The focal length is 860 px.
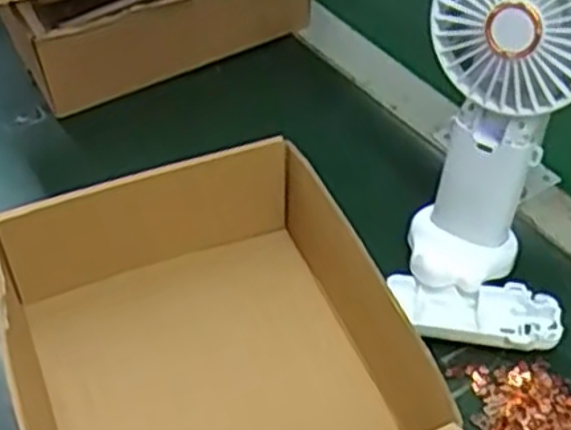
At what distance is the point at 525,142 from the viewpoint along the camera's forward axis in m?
0.459

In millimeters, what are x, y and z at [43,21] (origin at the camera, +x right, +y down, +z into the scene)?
(-161, -127, 578)

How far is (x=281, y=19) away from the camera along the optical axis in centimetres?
65.4

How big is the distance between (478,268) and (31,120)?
0.332 meters

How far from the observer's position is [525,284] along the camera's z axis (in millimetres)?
495

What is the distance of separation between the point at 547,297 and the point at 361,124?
0.204 meters

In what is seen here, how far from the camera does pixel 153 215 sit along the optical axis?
489 mm

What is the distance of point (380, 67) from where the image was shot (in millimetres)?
629

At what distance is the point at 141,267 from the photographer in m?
0.512

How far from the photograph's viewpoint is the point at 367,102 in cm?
62.8

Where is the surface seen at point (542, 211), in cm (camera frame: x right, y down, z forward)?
(16.0, -0.1, 54.2)

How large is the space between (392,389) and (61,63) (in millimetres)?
331

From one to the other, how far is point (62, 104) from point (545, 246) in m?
0.339

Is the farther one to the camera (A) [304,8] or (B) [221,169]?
(A) [304,8]

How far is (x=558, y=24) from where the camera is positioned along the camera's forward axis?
413 millimetres

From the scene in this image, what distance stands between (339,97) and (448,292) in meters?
0.203

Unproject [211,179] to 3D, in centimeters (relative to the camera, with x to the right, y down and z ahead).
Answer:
(-4.2, -1.9, 48.9)

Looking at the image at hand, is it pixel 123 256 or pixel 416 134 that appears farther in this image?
pixel 416 134

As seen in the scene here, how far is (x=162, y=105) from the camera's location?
2.101 ft

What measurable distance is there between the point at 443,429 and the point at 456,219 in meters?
0.168
